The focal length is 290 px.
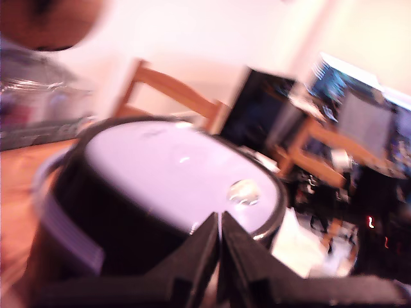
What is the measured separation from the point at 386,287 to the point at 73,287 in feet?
0.195

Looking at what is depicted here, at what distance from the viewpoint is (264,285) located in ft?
0.194

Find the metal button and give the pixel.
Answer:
[243,190]

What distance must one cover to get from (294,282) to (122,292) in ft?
0.108

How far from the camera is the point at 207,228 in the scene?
11.1 cm

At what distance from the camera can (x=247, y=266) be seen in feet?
0.276

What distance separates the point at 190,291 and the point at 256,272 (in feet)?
0.065

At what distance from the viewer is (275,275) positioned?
7.9 centimetres

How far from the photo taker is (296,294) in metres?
0.053

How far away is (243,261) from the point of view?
87mm

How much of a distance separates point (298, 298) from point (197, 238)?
55 mm

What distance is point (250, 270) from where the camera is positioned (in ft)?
0.268

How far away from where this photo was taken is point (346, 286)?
0.178ft

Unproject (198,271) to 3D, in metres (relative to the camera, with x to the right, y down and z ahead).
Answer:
(-0.003, 0.034, 0.083)

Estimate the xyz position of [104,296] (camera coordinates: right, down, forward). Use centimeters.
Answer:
(-1.9, 2.7, 5.5)
